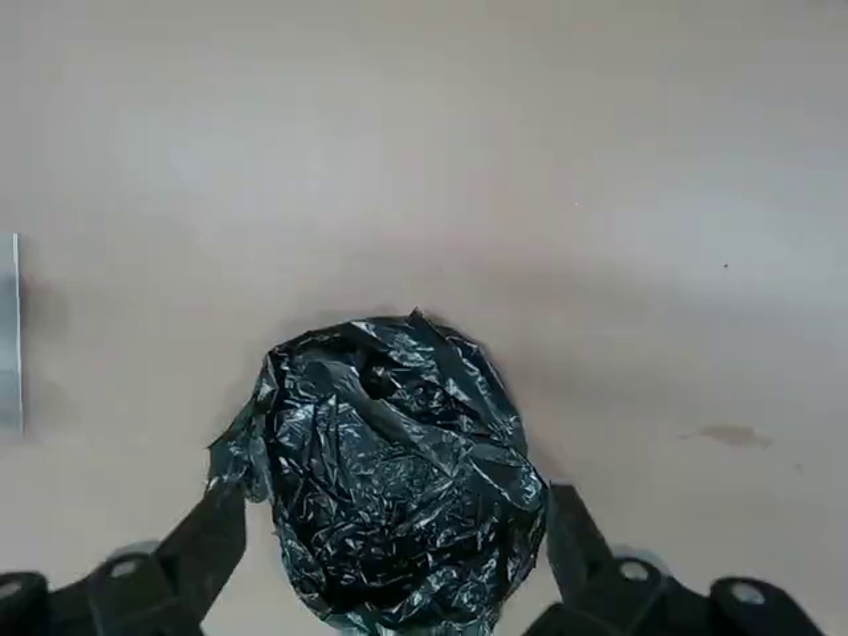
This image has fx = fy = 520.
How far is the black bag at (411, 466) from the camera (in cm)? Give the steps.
Actual size ≈ 31.0 cm
Endpoints: (284, 562), (506, 397)
Apparent size = √((506 − 284)² + (562 − 397)²) = 277 px
Distance = focal length × actual size ÷ apparent size = 520 × 31.0 ÷ 277 = 58.2 cm
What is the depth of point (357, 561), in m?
0.59
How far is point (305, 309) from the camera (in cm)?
55.1
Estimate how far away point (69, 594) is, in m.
0.10
